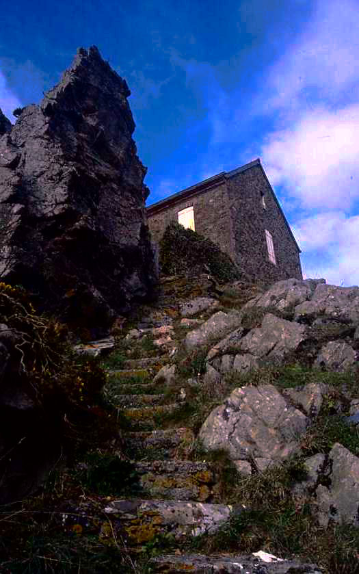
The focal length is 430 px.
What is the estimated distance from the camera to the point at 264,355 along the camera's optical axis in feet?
20.4

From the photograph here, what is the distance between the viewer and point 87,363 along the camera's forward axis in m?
5.04

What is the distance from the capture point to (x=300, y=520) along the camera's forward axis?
11.7 ft

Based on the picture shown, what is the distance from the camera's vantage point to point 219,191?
749 inches

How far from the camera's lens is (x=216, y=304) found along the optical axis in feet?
34.7

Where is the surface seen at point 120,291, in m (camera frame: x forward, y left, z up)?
(10.29, 1.42, -0.12)

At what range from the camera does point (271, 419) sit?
4727 mm

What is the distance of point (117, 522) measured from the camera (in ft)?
11.3

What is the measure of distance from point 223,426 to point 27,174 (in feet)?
23.3

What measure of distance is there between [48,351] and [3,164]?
630 centimetres

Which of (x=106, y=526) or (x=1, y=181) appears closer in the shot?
(x=106, y=526)

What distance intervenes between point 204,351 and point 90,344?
2.87 meters

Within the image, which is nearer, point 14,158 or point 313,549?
point 313,549

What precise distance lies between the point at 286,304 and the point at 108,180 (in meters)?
5.89

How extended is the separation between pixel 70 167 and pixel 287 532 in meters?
8.40

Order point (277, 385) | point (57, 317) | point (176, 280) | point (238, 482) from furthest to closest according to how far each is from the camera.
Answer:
point (176, 280)
point (57, 317)
point (277, 385)
point (238, 482)

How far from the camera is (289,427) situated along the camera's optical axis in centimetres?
455

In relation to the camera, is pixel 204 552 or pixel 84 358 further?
pixel 84 358

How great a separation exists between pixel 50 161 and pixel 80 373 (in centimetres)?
642

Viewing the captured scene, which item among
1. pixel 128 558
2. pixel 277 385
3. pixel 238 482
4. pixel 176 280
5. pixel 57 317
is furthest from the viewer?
pixel 176 280

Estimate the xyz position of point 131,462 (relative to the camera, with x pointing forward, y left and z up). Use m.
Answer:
(4.47, 0.50, -1.85)

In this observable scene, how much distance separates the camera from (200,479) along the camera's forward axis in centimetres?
438

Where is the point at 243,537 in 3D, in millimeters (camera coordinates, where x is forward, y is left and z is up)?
(3404, -514, -2000)
